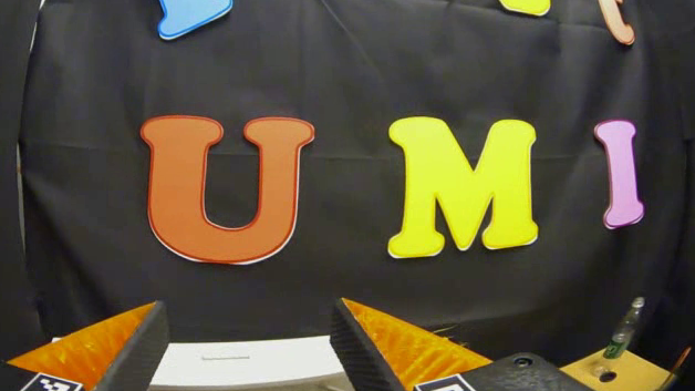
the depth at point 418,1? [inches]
23.9 inches
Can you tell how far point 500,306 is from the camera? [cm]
66.5 centimeters
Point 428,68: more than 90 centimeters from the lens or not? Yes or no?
no
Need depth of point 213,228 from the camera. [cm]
56.8 centimeters
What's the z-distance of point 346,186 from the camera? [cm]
61.6 centimeters
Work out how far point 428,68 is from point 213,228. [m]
0.515 meters
